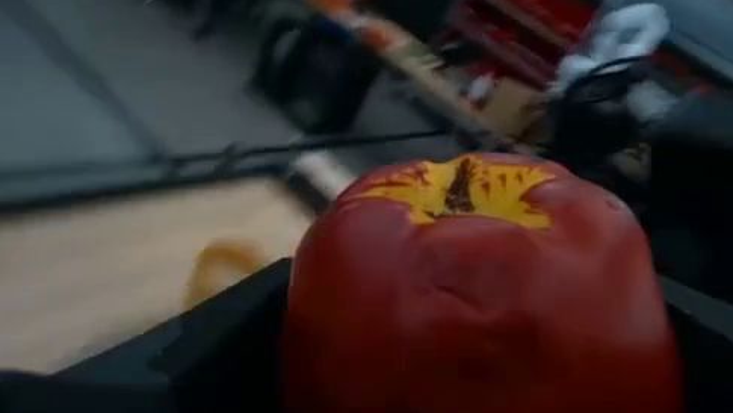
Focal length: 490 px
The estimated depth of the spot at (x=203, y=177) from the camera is 78.2 cm.
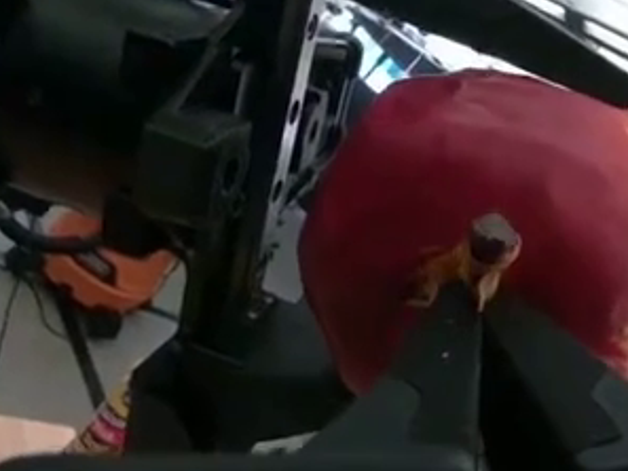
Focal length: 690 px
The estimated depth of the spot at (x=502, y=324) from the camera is 8.7 cm.
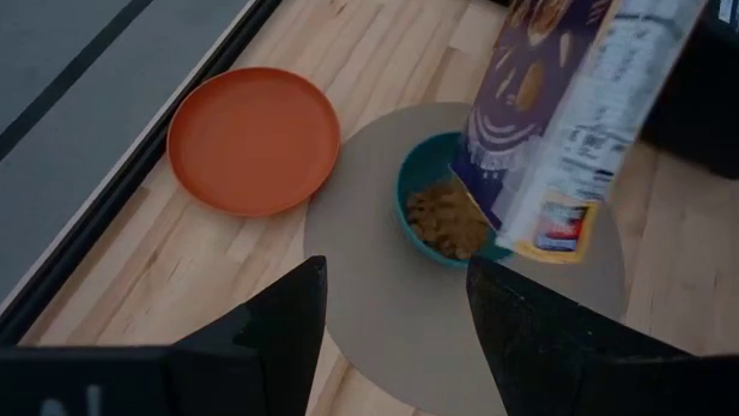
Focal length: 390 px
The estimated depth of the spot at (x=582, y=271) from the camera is 45.7 cm.
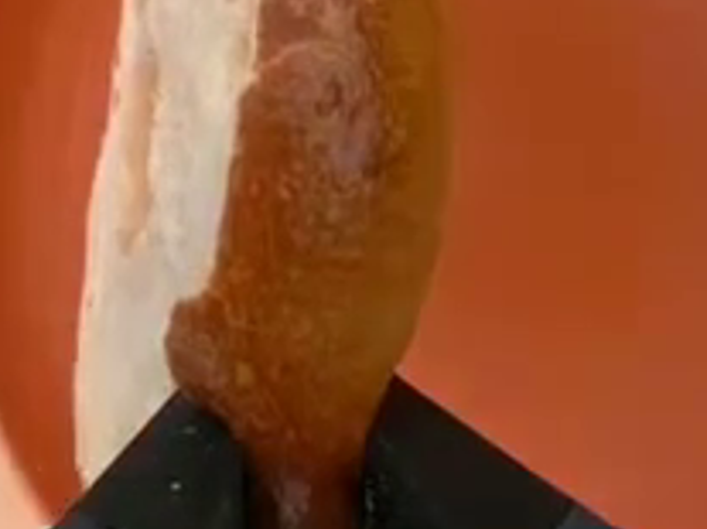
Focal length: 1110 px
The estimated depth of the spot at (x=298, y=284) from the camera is 8.7 cm.
